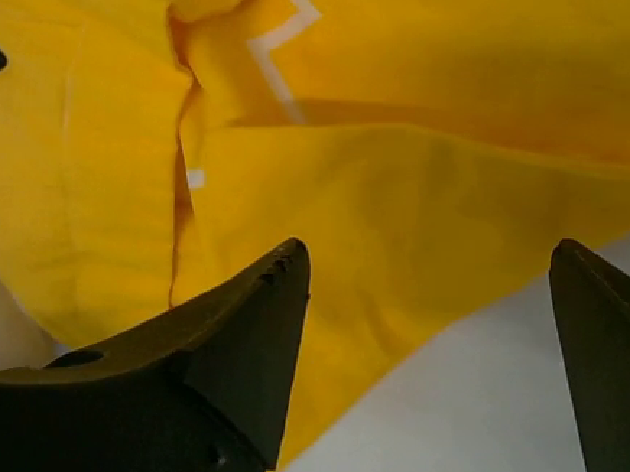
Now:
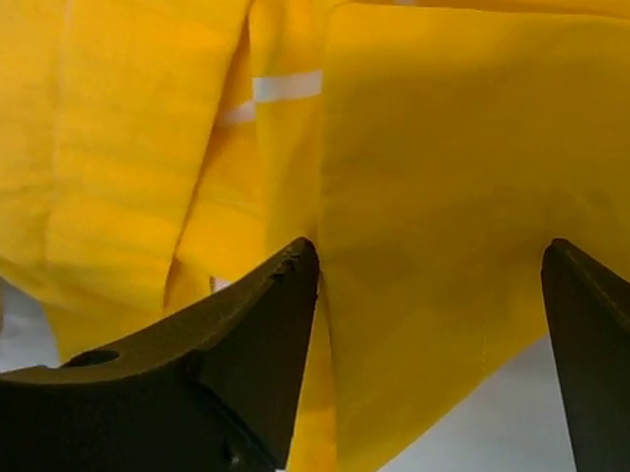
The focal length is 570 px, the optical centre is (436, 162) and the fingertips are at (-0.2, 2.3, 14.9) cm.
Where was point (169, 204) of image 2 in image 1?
[158, 264]
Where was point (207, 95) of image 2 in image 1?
[165, 183]
